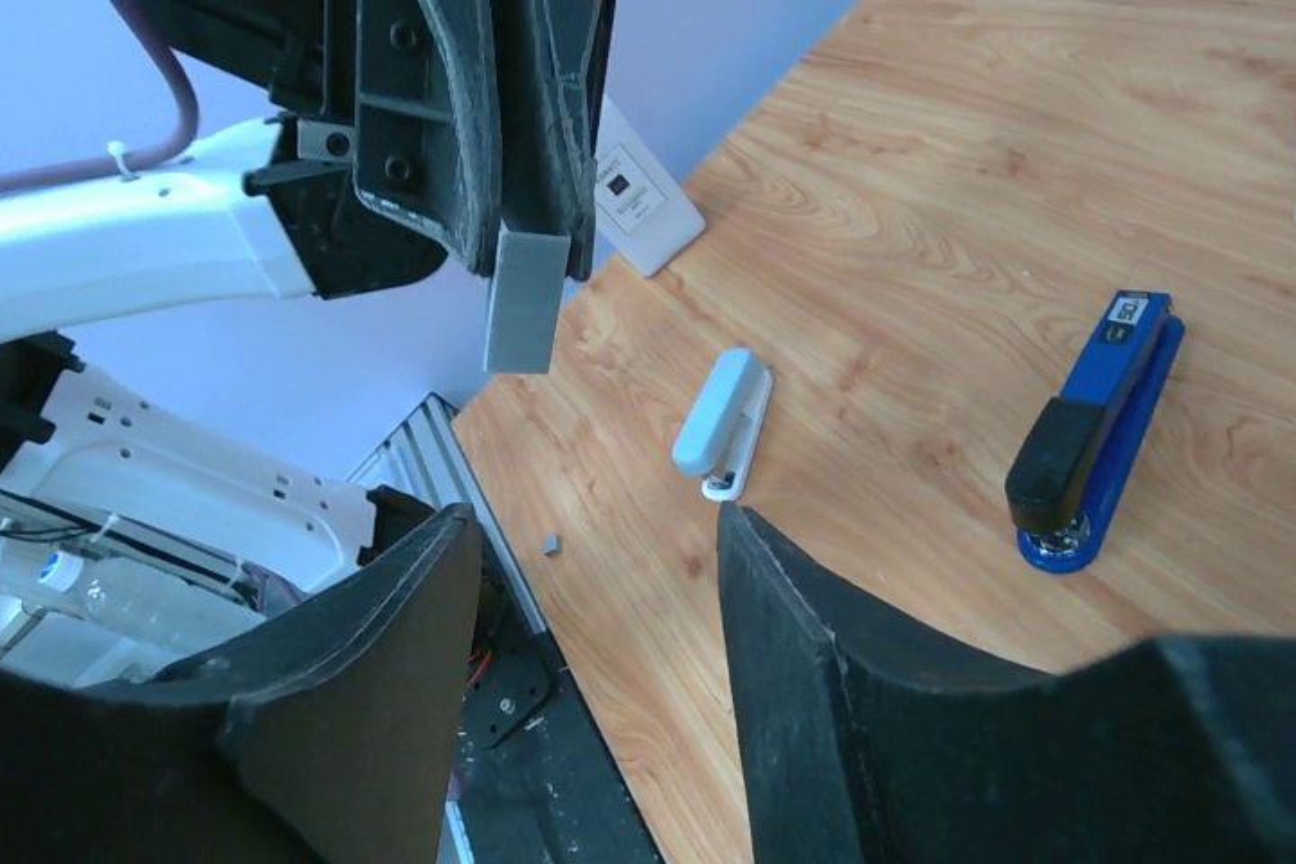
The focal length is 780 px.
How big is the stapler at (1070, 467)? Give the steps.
True span ≈ 14.9 cm
Edges: (1033, 564), (1139, 292)
Span in the image = √((1139 − 1033)² + (564 − 292)²) = 292 px
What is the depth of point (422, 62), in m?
0.182
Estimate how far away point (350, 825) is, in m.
0.075
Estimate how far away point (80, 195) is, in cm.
30.3
